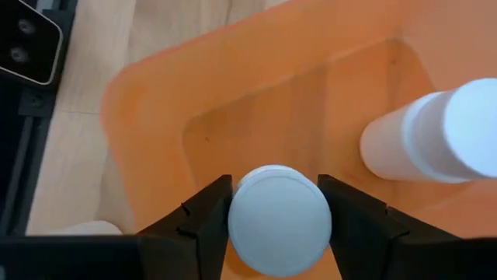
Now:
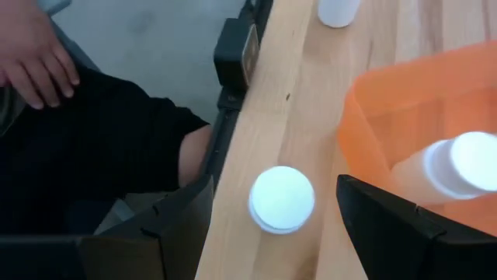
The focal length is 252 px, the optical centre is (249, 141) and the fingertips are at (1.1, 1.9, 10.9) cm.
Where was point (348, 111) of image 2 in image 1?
[110, 132]
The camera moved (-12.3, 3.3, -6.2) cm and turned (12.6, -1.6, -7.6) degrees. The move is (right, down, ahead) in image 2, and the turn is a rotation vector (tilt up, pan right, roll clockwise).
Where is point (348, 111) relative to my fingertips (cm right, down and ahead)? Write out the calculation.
In image 1: (110, 132)
Lens distortion: small
With the camera's turn undone = (110, 132) rotated by (-12.6, 1.6, 7.6) degrees = (117, 170)
Disparity in x = 117 − 348 = -231 px
Pixels from centre = 117 − 249 = -132 px
Depth = (focal length × move right − pixels from centre × move ahead) / disparity = (252 × (-12.3) − (-132) × (-6.2)) / (-231) = (-3099.6 − 818.4) / (-231) = -3918 / (-231) = 17.0 cm
Right of the camera = (x − centre x) × depth / focal length = (348 − 249) × 17.0 / 252 = 6.7 cm
Down from the camera = (y − centre y) × depth / focal length = (111 − 141) × 17.0 / 252 = -2.0 cm
Offset = (right, down, depth) − fingertips = (6.7, -2.0, 17.0) − (1.1, 1.9, 10.9) = (5.6, -3.9, 6.1) cm
Is that point where the fingertips would close? no
